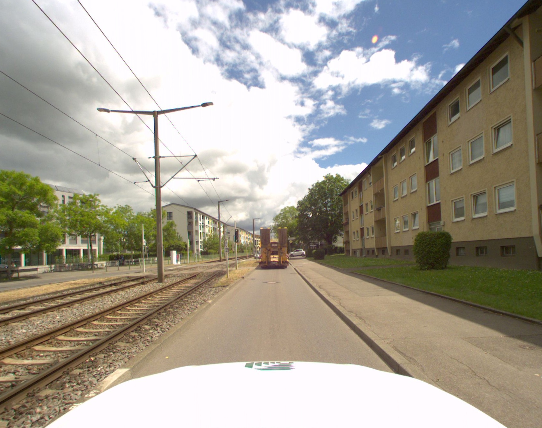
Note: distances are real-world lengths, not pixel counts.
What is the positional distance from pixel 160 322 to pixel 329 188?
46763 millimetres

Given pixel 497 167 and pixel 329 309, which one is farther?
pixel 497 167

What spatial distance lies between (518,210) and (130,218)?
37.3m

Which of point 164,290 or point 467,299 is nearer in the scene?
point 467,299

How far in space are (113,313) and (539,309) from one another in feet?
33.2

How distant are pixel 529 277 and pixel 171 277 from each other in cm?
1916

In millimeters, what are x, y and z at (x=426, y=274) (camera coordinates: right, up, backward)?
(6498, -2525, -12448)

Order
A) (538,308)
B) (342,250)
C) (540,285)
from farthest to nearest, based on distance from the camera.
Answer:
(342,250) → (540,285) → (538,308)

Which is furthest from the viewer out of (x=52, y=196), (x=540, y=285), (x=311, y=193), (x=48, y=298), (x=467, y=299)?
(x=311, y=193)

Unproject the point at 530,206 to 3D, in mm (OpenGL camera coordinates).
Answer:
(10277, 226, -12211)

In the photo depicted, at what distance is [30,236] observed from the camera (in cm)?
2027

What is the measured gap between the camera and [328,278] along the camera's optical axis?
47.6 feet

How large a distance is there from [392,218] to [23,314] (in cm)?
2602

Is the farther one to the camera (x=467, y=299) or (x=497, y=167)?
(x=497, y=167)

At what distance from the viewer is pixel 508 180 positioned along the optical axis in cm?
1344

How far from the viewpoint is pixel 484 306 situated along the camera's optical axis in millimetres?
6204

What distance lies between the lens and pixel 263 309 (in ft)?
25.1

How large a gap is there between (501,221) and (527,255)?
195cm

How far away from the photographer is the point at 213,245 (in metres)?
77.2

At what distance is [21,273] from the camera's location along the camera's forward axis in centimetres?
2382

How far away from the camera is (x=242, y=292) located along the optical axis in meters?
10.9

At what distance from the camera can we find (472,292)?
8.06 metres

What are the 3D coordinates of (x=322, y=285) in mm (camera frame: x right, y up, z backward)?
(2029, -2856, -11798)
